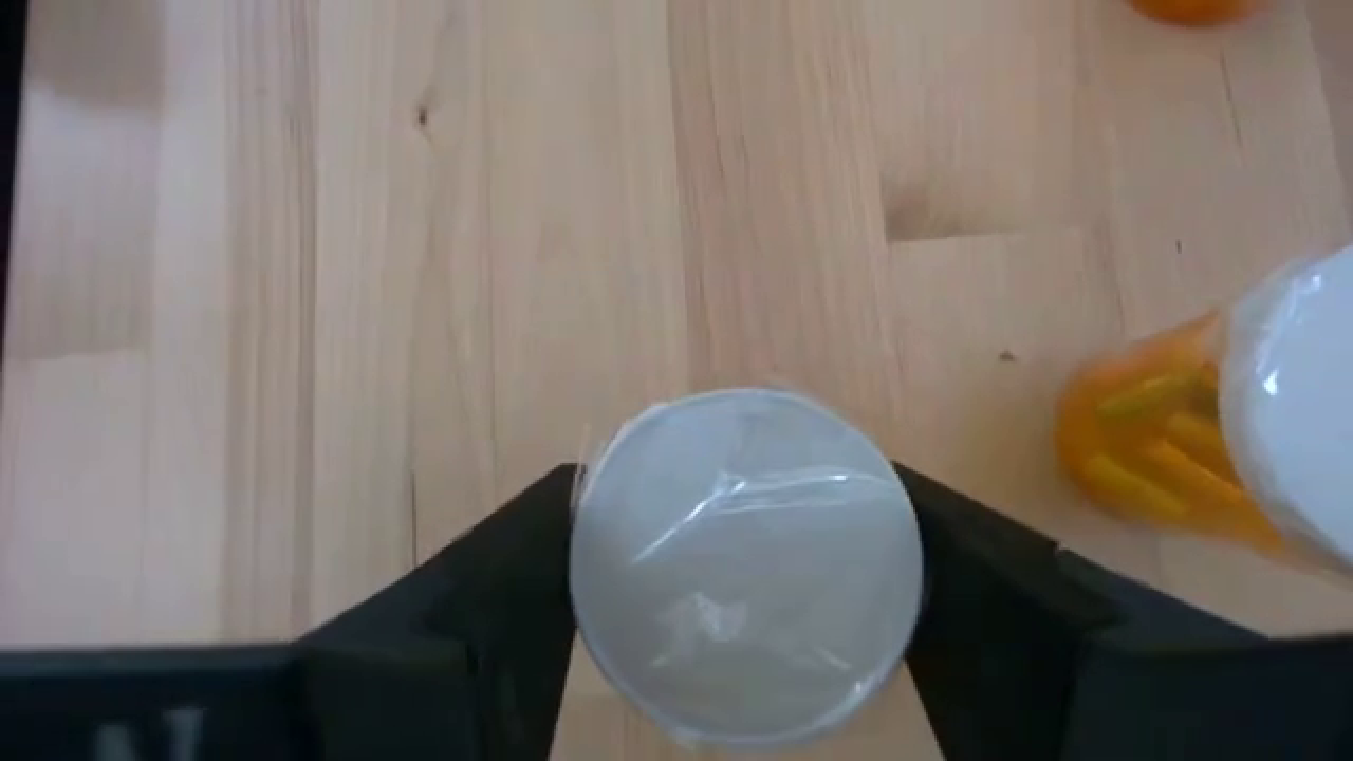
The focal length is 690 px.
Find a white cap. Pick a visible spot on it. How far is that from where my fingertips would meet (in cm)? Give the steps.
Where the fingertips would meet: pixel (743, 499), depth ≈ 10.9 cm
White cap: pixel (745, 563), depth ≈ 8.4 cm
Ahead = object depth - fingertip depth = 8.4 - 10.9 = -2.5 cm
Right of the fingertips ≈ -0.2 cm
Down from the fingertips ≈ 0.4 cm
Total distance = sqrt(ahead^2 + right^2 + down^2) = sqrt((-2.5)^2 + (-0.2)^2 + 0.4^2) = 2.5 cm
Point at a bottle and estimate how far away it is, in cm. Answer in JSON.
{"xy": [1252, 400], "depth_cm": 8.4}
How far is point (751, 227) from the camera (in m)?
0.160
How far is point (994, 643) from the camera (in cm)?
7.4
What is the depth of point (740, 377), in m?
0.156
